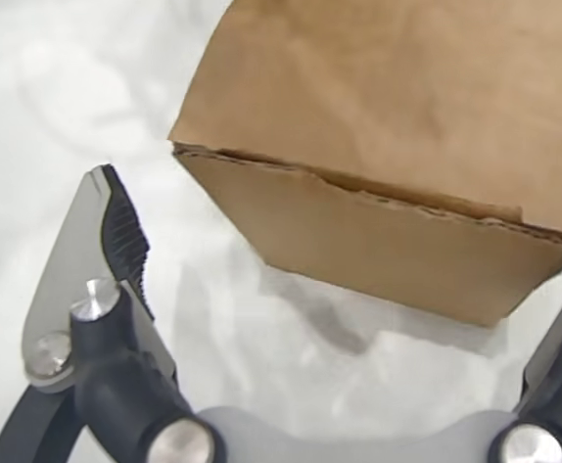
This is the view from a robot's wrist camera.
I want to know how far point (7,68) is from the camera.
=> About 24.0 centimetres.
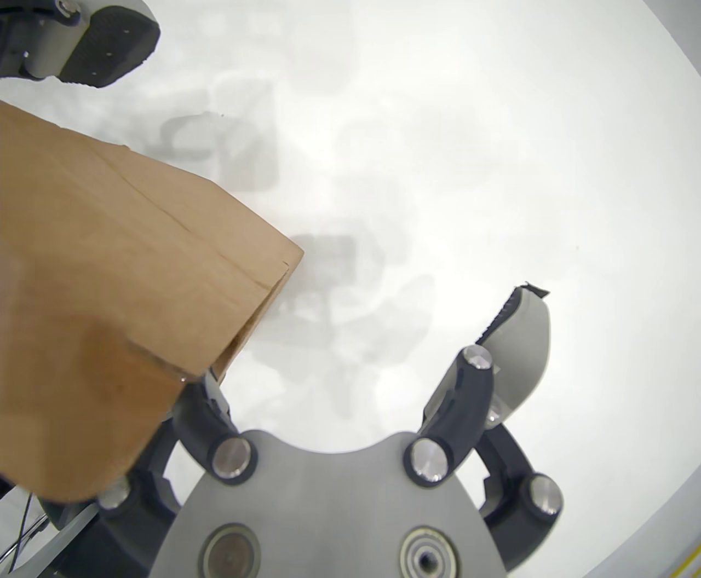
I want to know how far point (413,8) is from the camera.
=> About 15.9 centimetres.
